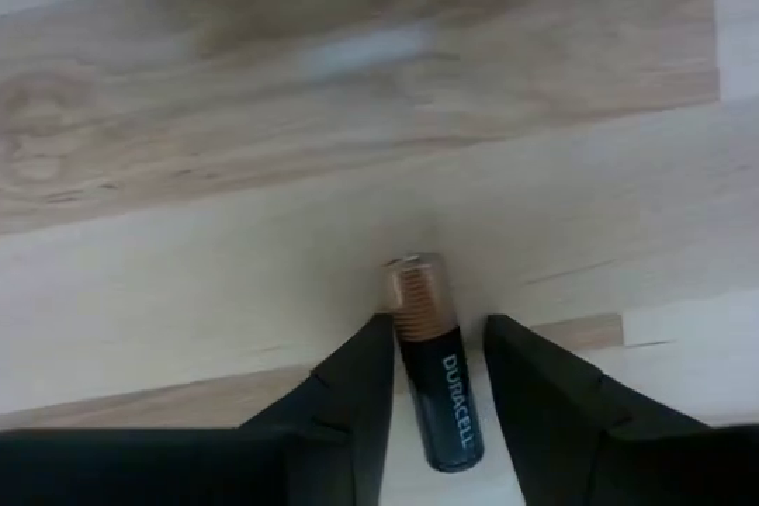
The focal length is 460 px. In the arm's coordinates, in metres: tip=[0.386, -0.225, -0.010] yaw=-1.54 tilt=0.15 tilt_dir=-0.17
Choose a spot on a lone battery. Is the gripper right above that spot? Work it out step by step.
Lone battery: at (435, 368)
Going straight down, the gripper lands at: (438, 336)
Offset right in the picture: about -0.003 m
Offset up in the picture: about 0.000 m
Picture right, in the arm's axes = (cos(yaw), sin(yaw)) = (cos(-1.54), sin(-1.54)) = (0.031, -1.000)
Picture up, in the arm's axes = (-sin(yaw), cos(yaw)) = (1.000, 0.031)
Move = offset right * picture right + offset up * picture up = -0.003 * (0.031, -1.000) + 0.000 * (1.000, 0.031) = (0.000, 0.003) m
Goal = tip + move = (0.386, -0.225) + (0.000, 0.003) = (0.386, -0.222) m
Length of the move = sqrt(0.000^2 + 0.003^2) = 0.003 m
Lined up (within 0.02 m)? 0.003 < 0.02, so yes
